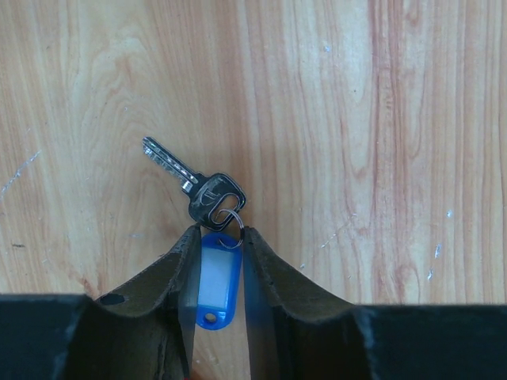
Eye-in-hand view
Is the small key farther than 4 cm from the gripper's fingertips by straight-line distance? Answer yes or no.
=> No.
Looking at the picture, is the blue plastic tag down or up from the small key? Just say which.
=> down
